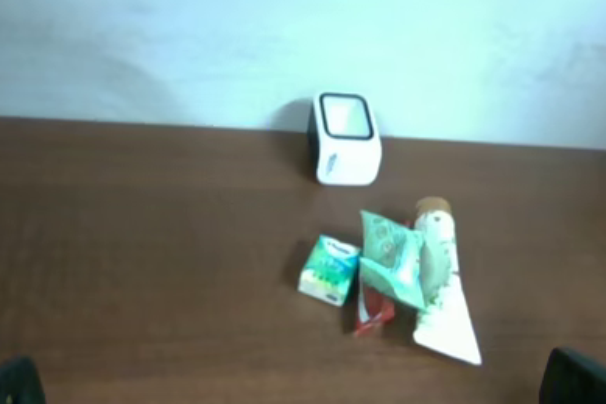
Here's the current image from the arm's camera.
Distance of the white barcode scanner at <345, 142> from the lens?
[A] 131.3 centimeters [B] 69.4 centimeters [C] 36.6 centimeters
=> [B]
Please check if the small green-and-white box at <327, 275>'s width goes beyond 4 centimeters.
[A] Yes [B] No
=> [A]
